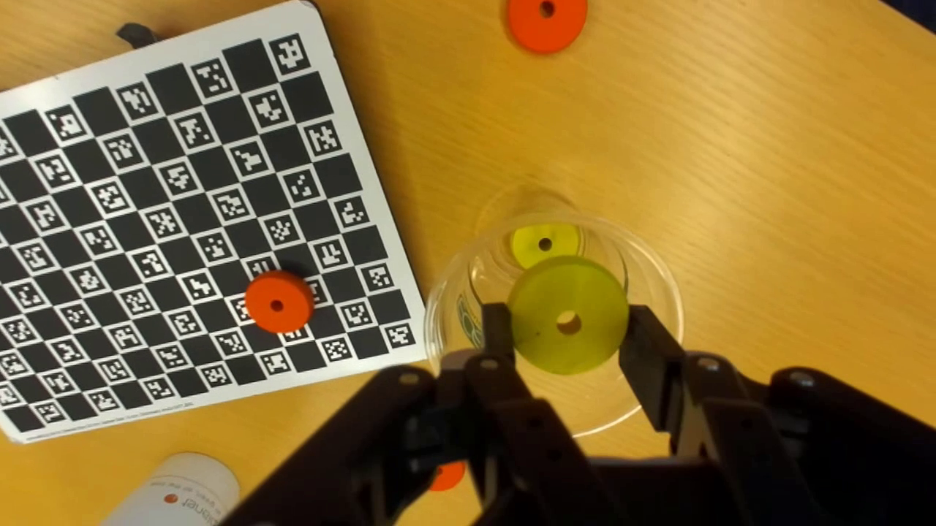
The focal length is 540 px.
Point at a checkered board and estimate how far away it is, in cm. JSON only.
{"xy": [190, 181], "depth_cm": 27.6}
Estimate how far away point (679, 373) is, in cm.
12.8
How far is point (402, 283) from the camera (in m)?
0.300
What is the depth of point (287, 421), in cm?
35.4
